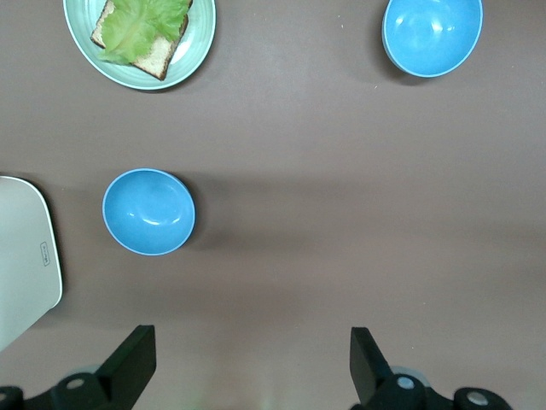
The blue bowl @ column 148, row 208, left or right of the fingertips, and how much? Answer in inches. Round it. Left 8 in
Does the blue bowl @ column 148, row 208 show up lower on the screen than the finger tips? No
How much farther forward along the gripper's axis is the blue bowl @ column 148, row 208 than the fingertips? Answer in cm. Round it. 38 cm
